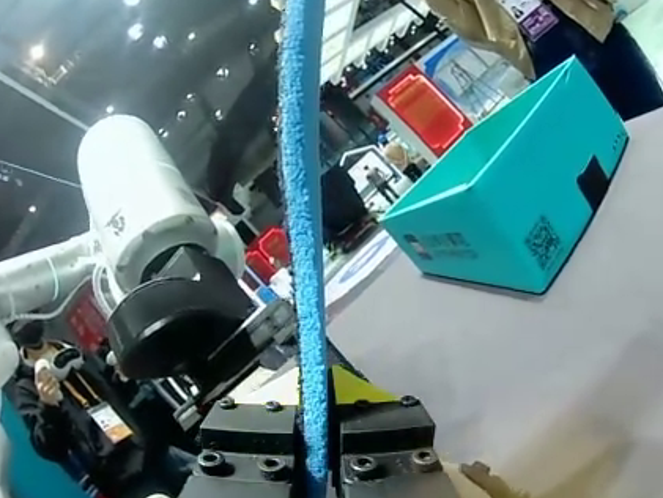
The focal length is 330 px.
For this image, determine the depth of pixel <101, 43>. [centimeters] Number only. 385.1
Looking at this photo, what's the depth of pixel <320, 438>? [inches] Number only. 3.1
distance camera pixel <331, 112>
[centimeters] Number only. 747.9
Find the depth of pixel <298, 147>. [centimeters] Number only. 6.8
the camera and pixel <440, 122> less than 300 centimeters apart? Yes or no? no
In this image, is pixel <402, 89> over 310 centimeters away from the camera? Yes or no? yes
